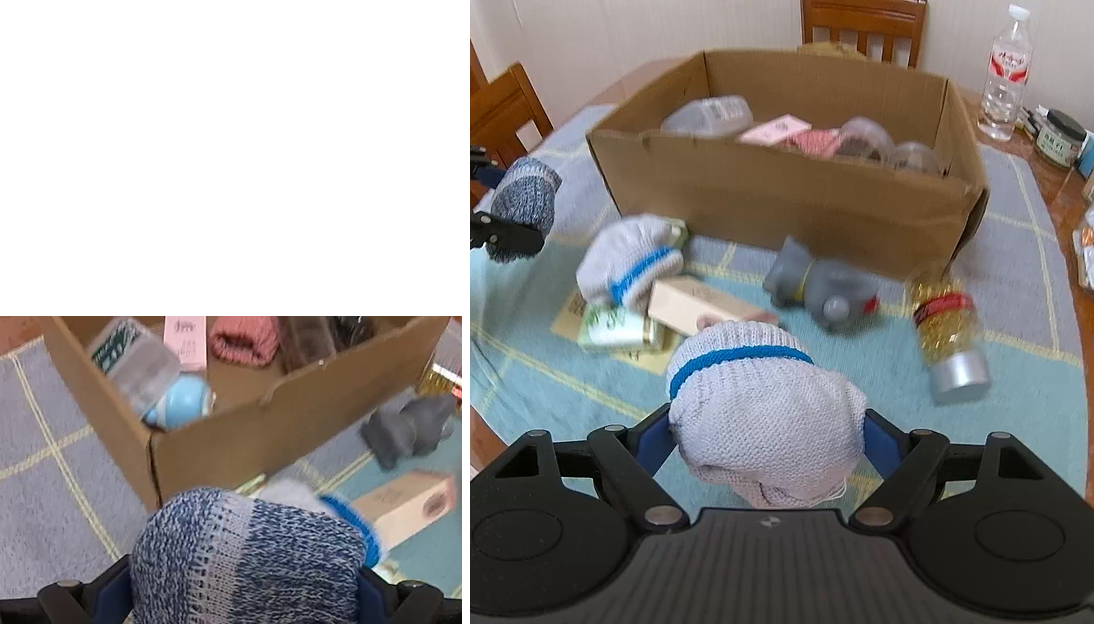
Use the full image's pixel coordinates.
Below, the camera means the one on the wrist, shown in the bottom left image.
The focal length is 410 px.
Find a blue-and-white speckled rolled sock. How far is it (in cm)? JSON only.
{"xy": [246, 574], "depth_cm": 11.6}
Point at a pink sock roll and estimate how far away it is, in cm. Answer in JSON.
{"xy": [246, 327], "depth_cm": 33.8}
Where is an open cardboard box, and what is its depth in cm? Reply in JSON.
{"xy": [301, 421], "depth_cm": 24.8}
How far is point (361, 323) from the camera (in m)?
0.351
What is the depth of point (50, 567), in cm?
24.1
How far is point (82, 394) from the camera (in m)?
0.271
